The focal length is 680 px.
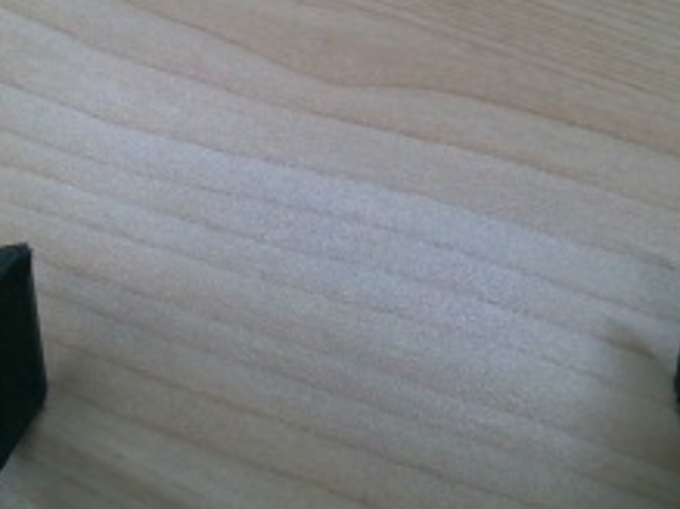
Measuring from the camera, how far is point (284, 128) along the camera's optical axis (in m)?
0.132

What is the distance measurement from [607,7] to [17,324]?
133 millimetres

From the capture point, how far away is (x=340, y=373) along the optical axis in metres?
0.116

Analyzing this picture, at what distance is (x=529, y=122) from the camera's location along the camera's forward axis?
0.448 ft

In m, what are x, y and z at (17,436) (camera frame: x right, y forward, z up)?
(-0.040, 0.082, -0.022)

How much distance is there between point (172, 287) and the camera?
118 millimetres

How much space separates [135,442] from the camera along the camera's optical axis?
108 millimetres

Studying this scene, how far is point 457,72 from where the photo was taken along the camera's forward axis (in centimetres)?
13.9

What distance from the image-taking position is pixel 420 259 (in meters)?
0.124

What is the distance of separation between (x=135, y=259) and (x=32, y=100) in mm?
41

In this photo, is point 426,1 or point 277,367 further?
point 426,1

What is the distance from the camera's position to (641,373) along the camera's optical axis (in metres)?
0.121

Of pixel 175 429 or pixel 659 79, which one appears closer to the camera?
pixel 175 429

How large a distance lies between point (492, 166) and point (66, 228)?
8.1 cm

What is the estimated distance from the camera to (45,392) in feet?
0.346

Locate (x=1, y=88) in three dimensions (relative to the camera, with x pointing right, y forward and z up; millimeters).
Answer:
(-68, 129, 33)

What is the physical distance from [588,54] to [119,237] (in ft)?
0.337

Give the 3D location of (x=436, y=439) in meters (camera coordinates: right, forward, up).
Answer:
(0.015, 0.113, -0.030)

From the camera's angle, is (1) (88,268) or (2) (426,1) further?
(2) (426,1)

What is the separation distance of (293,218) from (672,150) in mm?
76

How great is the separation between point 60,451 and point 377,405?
0.052 metres
